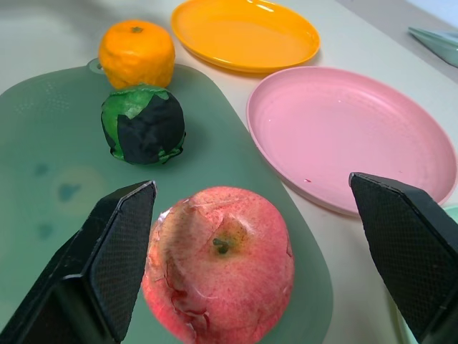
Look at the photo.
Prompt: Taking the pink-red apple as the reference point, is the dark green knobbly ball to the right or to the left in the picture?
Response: left

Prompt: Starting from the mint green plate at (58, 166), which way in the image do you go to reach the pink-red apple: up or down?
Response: down

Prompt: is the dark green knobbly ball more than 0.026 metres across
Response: yes

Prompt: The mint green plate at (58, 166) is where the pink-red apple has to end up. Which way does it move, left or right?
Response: left

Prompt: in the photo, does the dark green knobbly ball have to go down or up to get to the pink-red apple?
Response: down

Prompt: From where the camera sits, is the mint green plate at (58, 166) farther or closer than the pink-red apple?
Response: farther

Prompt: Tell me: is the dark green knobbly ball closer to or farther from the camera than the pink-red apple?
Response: farther

